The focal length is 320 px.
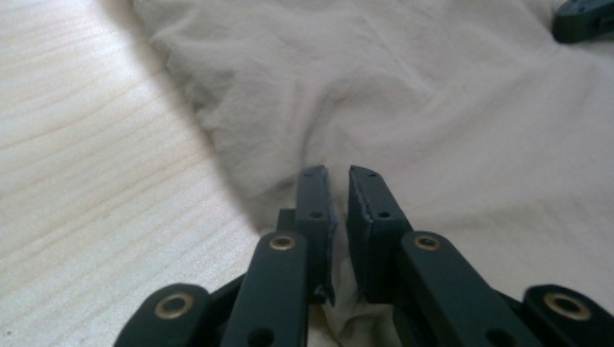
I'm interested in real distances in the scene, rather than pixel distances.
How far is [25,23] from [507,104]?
0.781 feet

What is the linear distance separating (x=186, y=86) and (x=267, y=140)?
40mm

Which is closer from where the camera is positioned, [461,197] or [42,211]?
[42,211]

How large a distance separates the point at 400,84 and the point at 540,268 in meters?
0.102

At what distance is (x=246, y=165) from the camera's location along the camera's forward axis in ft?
0.325

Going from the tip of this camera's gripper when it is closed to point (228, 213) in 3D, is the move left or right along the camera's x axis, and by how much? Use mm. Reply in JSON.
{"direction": "left", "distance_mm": 36}

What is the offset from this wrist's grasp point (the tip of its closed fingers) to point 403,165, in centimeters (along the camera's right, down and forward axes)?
(2.9, -1.1, 1.4)

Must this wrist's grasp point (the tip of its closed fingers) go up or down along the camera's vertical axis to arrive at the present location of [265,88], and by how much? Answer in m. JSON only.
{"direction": "up", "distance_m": 0.041}

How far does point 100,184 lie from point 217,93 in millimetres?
51

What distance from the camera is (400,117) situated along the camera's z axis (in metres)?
0.148

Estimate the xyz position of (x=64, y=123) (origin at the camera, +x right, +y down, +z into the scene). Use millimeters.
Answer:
(-90, -19, 116)

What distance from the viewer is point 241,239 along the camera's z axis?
105mm

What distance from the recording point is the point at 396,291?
7.8cm

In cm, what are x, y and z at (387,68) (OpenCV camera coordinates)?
(4.2, -5.6, 16.6)

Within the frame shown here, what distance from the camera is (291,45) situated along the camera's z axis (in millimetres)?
148

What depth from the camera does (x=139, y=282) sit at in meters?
0.094

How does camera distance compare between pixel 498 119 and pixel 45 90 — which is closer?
pixel 45 90

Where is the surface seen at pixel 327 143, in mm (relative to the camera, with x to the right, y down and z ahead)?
(8, -12, 124)

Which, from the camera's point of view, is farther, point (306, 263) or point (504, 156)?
point (504, 156)

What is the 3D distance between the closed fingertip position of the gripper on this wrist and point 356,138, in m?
0.030

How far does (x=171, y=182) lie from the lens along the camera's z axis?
11.2 cm

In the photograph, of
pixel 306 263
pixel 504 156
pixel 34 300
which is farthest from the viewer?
pixel 504 156

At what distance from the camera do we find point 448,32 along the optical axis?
18.9 cm

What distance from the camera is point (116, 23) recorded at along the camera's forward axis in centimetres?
14.6

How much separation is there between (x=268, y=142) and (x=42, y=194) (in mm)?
75

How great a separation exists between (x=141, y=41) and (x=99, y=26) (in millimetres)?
24

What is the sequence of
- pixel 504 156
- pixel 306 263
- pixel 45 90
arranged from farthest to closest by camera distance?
pixel 504 156
pixel 45 90
pixel 306 263
